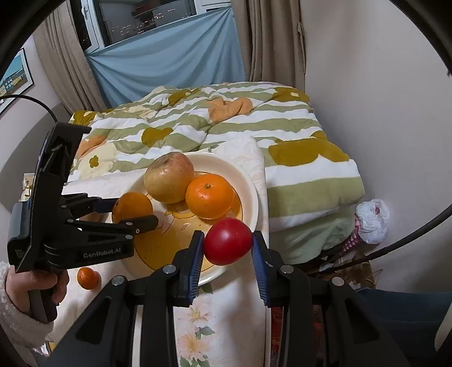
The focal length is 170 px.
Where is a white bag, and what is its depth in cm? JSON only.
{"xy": [373, 216], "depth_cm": 42.7}
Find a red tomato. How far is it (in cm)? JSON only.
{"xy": [227, 241], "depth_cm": 10.6}
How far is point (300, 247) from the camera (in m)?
0.48
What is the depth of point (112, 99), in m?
1.22
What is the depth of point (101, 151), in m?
0.68
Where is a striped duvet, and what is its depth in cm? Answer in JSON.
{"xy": [226, 127], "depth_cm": 69.1}
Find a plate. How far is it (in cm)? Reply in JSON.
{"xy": [251, 192], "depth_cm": 20.3}
